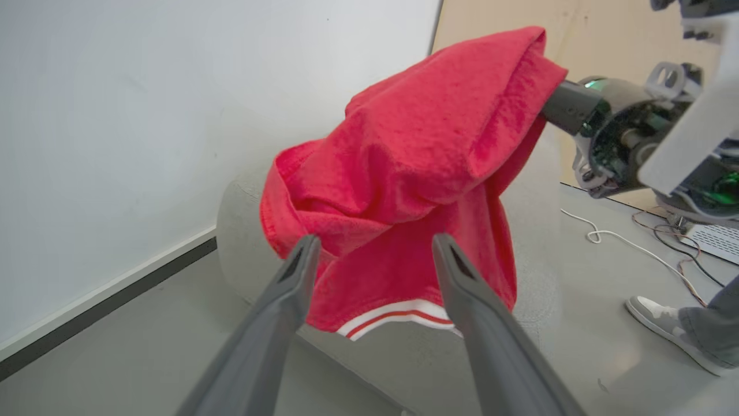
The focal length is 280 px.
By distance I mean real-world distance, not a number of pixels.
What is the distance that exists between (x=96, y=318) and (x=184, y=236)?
0.770 ft

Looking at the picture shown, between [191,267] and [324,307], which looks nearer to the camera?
[324,307]

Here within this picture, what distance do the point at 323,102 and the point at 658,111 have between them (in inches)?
36.00

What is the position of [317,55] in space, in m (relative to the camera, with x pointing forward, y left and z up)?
(0.814, 0.153, 0.484)

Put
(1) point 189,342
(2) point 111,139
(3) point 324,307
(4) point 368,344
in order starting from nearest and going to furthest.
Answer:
(3) point 324,307 → (4) point 368,344 → (2) point 111,139 → (1) point 189,342

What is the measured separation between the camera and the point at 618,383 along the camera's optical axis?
62.4 centimetres

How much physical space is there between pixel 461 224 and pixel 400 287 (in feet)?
0.210

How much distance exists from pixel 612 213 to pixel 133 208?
1.793m

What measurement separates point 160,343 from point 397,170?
2.155 feet

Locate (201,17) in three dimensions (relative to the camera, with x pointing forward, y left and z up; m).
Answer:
(0.517, 0.319, 0.388)

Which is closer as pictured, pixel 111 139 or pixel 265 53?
pixel 111 139

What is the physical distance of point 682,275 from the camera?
97.7 cm

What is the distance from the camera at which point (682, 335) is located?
69.2 centimetres

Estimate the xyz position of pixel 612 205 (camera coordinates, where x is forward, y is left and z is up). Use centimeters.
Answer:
(137.7, -122.0, 7.8)

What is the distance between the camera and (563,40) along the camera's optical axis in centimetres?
114.3

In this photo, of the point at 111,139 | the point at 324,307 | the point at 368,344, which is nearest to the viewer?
the point at 324,307

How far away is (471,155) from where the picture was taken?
0.145 meters

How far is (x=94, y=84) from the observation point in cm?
42.3

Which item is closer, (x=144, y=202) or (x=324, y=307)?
(x=324, y=307)

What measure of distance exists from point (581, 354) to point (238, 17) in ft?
3.647

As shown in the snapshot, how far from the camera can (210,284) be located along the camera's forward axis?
0.686 metres

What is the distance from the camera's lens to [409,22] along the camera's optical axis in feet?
3.886

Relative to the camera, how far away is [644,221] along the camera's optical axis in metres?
1.276
